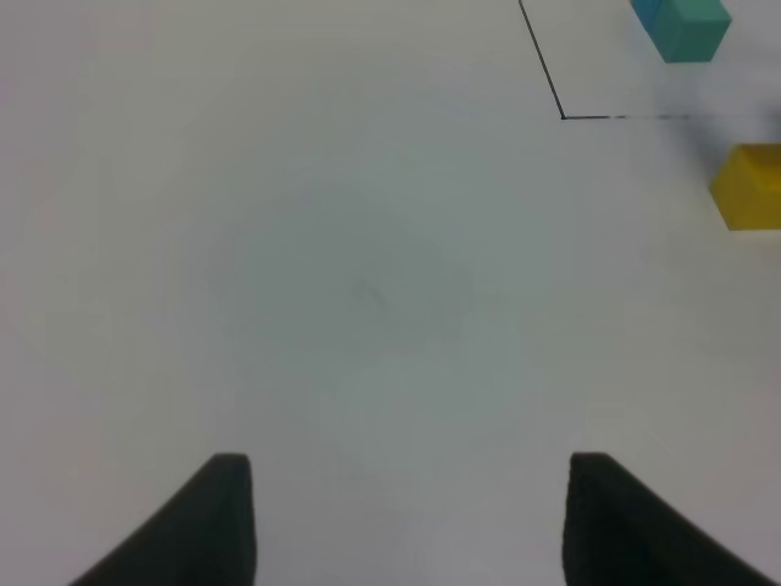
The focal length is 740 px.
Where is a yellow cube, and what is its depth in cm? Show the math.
Position in the image: (747, 186)
Edge pixels: (745, 144), (745, 228)
Size in pixels = 228 - 144 = 84 px
Real size ≈ 5.3 cm
Depth = focal length * real size / size in pixels = 740 * 5.3 / 84 = 46.7 cm
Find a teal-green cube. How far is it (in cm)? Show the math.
Position in the image: (690, 27)
Edge pixels: (651, 31), (725, 31)
Size in pixels = 725 - 651 = 74 px
Real size ≈ 5.7 cm
Depth = focal length * real size / size in pixels = 740 * 5.7 / 74 = 57.0 cm
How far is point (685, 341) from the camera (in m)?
0.43
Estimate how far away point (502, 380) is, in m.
0.40
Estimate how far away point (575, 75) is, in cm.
57.6
